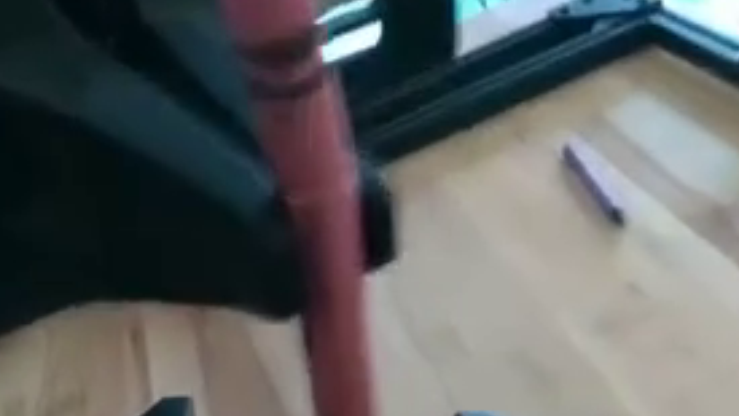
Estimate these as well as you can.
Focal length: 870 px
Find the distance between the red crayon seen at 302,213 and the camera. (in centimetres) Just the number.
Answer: 9.5
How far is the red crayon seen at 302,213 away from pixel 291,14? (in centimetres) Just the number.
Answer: 2.2
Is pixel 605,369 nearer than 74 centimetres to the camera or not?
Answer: Yes.
